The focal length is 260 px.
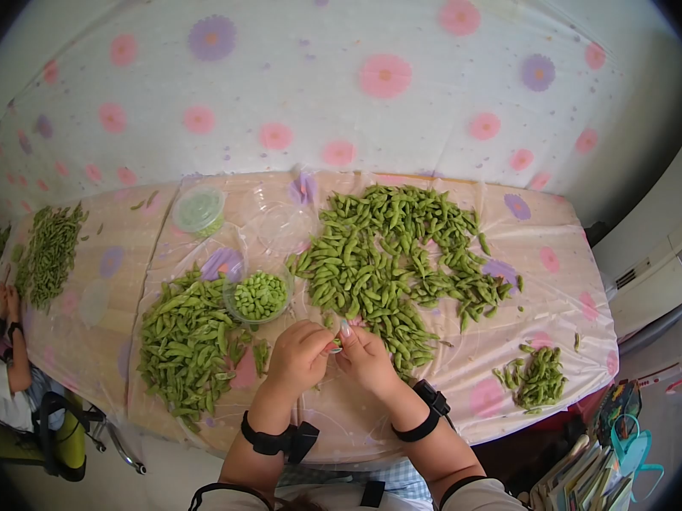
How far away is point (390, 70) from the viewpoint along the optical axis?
37.6 cm

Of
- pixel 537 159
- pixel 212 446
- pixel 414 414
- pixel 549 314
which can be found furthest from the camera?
pixel 537 159

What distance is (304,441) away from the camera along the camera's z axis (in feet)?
0.976

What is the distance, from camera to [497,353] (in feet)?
1.324

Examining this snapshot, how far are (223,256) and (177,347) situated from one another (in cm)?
20.4

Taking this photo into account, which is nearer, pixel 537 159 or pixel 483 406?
pixel 483 406

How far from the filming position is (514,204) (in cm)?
59.8

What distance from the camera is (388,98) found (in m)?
0.431

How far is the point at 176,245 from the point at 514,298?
0.728 metres

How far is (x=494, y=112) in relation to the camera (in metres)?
0.430

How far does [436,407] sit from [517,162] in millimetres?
613

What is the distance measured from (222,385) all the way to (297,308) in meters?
0.189

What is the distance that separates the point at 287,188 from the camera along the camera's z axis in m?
0.562

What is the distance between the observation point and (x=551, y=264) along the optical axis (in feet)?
1.659

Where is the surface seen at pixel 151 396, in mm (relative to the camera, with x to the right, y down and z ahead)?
(-344, 258, 330)

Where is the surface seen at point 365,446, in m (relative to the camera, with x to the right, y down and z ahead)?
(0.037, 0.298, 0.327)

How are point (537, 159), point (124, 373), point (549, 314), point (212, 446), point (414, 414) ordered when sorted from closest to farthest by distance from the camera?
1. point (414, 414)
2. point (212, 446)
3. point (124, 373)
4. point (549, 314)
5. point (537, 159)

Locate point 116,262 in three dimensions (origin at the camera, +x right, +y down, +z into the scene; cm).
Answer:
(-54.9, 1.9, 46.6)

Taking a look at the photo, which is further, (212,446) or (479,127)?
(479,127)

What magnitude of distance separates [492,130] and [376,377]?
21.75 inches

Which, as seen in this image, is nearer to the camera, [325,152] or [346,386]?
[346,386]

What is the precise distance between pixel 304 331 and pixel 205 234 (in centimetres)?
32.6

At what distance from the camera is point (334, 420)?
0.346 meters
